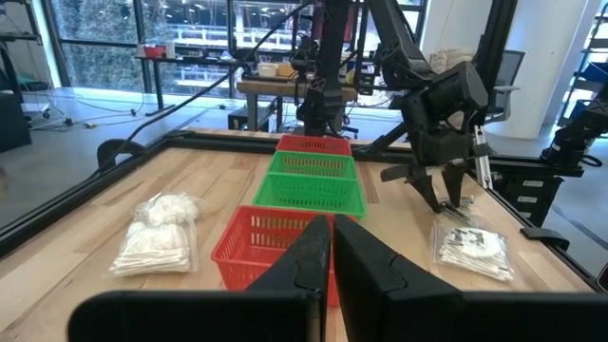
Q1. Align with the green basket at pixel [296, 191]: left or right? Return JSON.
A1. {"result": "left"}

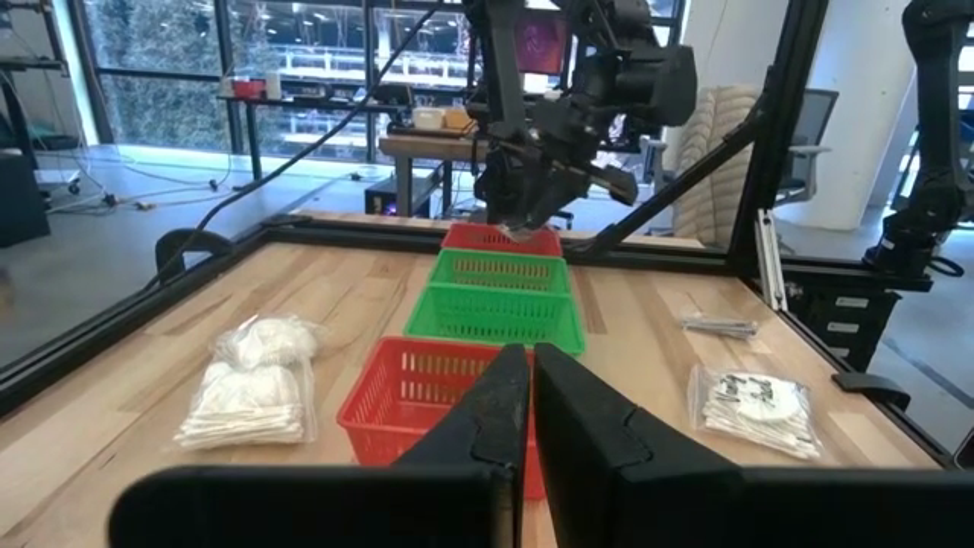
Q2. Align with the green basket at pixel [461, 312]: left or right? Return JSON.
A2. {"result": "left"}

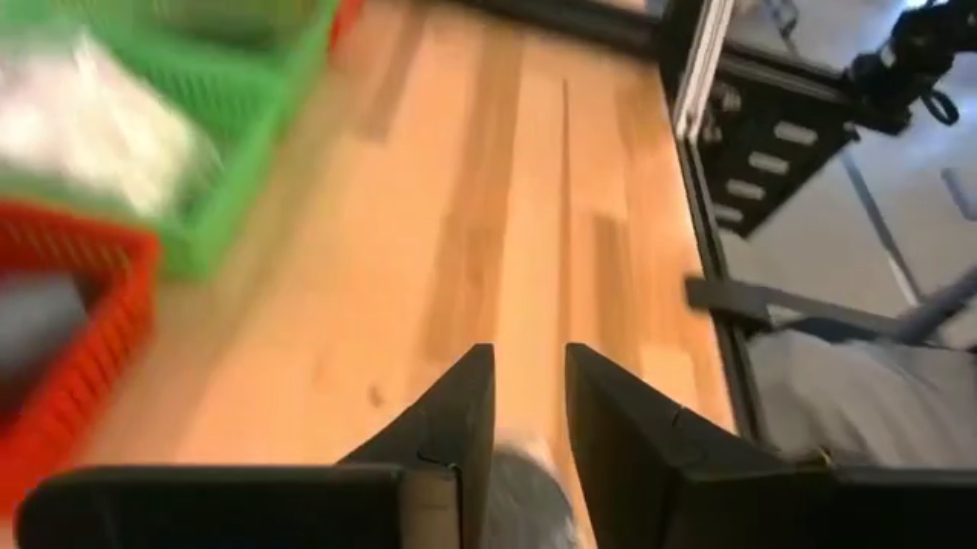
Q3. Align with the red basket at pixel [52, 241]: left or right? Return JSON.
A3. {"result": "left"}

